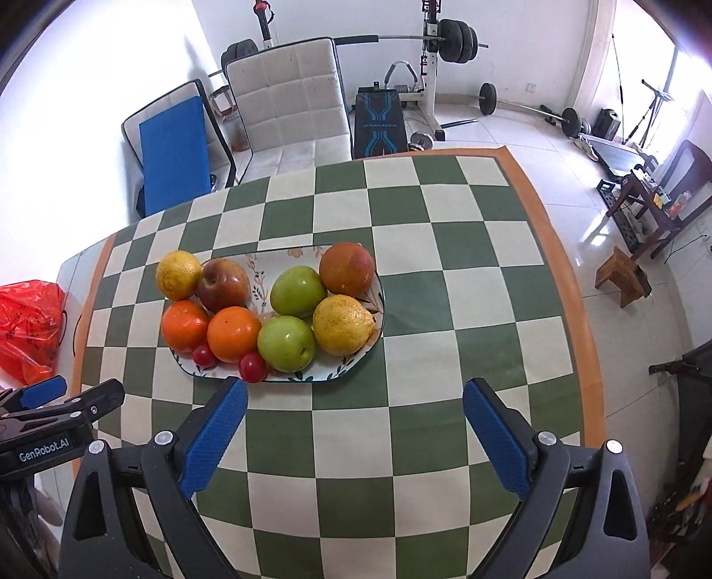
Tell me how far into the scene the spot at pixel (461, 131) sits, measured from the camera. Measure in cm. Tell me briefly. The spot at pixel (461, 131) has a depth from the camera of 151.6 centimetres.
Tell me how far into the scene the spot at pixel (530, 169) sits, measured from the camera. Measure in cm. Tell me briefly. The spot at pixel (530, 169) has a depth from the camera of 132.8 centimetres.
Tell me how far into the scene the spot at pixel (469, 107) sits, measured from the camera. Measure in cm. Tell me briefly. The spot at pixel (469, 107) has a depth from the camera of 167.1 centimetres.
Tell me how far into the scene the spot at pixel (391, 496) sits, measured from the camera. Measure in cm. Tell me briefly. The spot at pixel (391, 496) has a depth from the camera of 22.3 centimetres.
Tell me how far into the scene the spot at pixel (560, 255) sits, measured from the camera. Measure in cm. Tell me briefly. The spot at pixel (560, 255) has a depth from the camera of 30.3 centimetres.
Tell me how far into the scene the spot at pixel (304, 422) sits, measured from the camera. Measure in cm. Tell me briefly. The spot at pixel (304, 422) has a depth from the camera of 26.3 centimetres.
